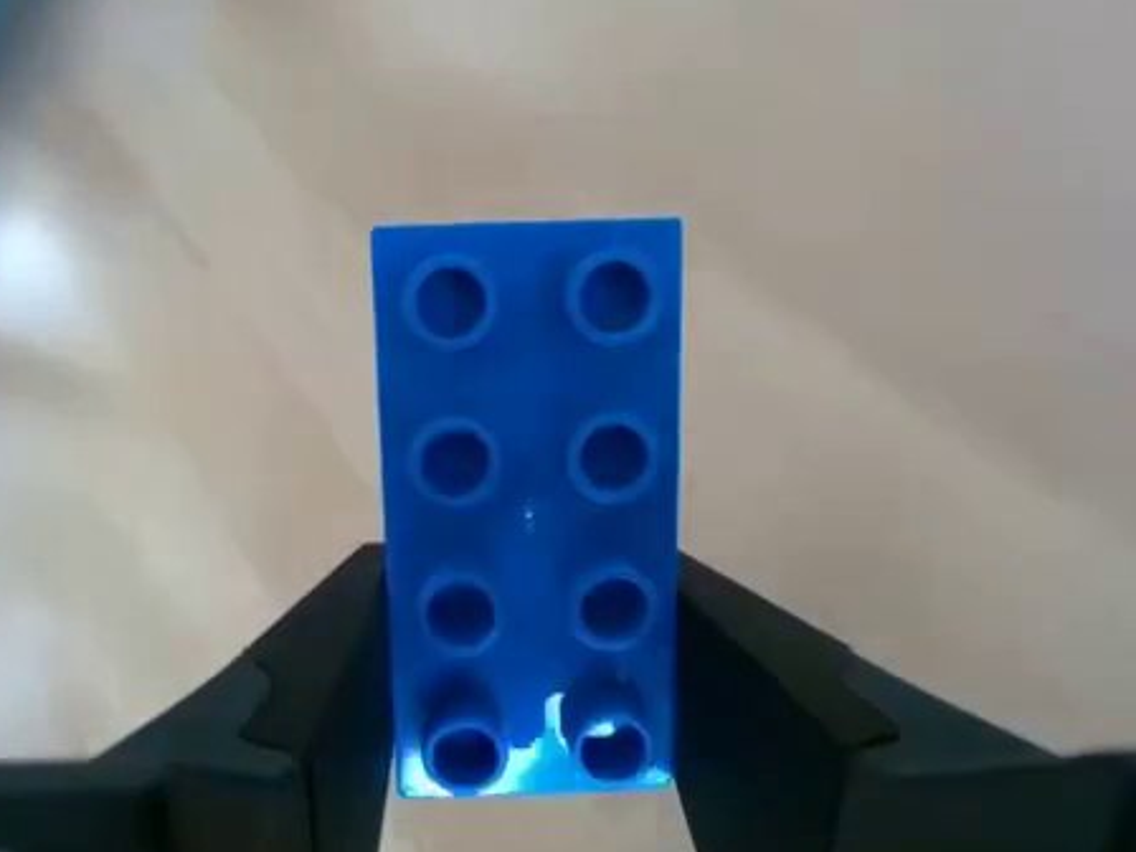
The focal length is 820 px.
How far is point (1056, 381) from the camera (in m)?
0.120
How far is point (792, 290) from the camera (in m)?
0.148
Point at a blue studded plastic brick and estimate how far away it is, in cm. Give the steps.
Position in the image: (523, 305)
Endpoints: (526, 225), (543, 793)
Size in pixels = sqrt((543 - 526)^2 + (793 - 225)^2) = 568 px
Actual size: about 6.0 cm
Distance from the camera = focal length * actual size / size in pixels = 820 * 6.0 / 568 = 8.7 cm
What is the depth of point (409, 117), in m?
0.221
